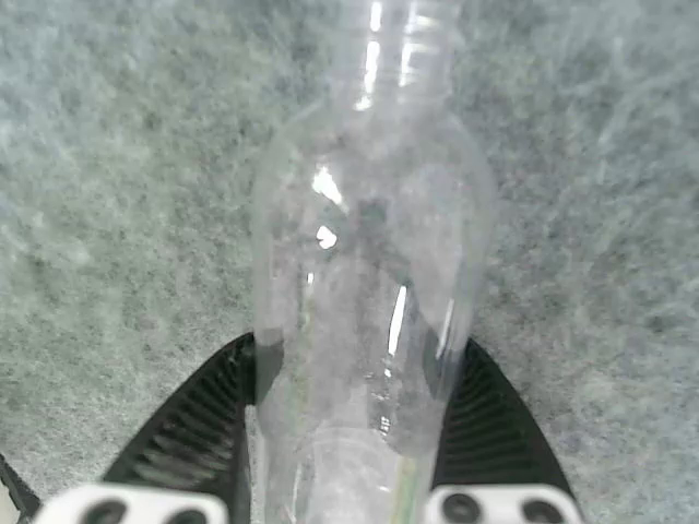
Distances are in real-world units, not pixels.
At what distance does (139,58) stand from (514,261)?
3.60 inches

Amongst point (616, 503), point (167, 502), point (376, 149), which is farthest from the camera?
point (616, 503)

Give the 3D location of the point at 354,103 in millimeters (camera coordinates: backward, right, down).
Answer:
(-95, -1, -31)

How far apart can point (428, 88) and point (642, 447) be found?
0.348 ft

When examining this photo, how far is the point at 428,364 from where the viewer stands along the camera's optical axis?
0.389 ft

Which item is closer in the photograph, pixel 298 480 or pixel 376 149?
pixel 376 149

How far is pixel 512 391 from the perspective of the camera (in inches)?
4.03

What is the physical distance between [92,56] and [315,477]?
0.391 feet

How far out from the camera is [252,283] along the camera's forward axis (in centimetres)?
12.2

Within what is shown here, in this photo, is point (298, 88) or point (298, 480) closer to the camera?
point (298, 88)

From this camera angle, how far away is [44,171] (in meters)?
0.12

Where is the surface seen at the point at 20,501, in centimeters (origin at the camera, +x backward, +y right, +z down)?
(-18.0, -12.5, 8.8)

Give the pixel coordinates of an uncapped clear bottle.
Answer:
(371, 219)

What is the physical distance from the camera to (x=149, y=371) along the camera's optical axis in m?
0.15

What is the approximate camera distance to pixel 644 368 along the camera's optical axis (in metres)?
0.12

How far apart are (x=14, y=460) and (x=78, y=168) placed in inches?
4.82

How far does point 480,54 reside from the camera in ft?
0.30

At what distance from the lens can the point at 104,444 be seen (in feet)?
0.55
